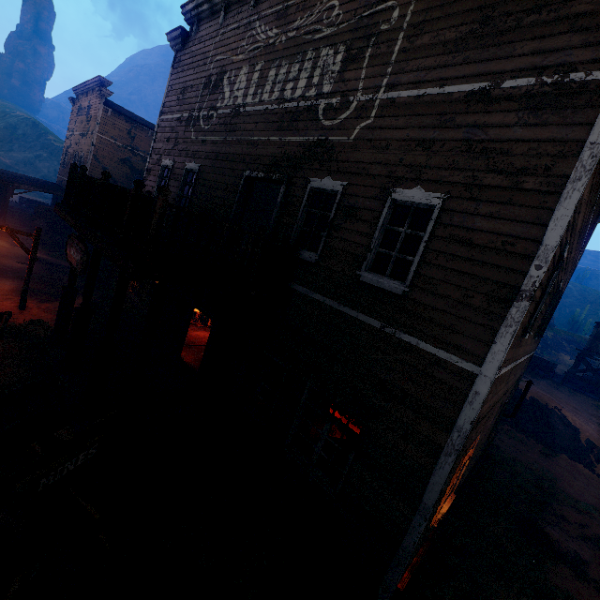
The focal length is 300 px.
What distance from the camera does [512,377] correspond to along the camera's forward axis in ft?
25.7

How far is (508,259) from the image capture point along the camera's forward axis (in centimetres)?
413

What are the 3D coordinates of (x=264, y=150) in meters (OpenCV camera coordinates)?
(-0.91, -3.86, 7.75)

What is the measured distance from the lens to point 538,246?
394 cm

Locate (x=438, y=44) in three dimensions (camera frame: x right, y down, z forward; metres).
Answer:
(2.35, -4.35, 5.11)

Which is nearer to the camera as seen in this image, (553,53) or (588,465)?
(553,53)

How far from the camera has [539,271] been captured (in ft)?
12.8

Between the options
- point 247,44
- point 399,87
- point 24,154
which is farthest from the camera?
point 24,154

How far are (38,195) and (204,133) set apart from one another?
195 ft

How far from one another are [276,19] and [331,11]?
82.4 inches

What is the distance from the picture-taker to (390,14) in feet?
18.9

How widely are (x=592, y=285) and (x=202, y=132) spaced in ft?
333

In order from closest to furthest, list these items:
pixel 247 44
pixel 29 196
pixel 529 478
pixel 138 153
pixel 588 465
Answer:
pixel 247 44 → pixel 529 478 → pixel 588 465 → pixel 138 153 → pixel 29 196

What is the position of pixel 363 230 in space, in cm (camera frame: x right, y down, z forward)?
(119, -131, 564)

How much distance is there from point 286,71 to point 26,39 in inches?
4241

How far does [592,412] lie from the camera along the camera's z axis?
75.2 ft

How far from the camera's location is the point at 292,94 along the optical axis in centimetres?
730

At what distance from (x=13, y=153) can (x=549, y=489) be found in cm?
7967

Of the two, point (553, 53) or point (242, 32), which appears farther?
point (242, 32)

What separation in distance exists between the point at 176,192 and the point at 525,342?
36.9 ft

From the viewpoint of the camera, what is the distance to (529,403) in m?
18.2

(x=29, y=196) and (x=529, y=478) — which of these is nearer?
(x=529, y=478)

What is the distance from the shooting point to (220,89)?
9492 mm
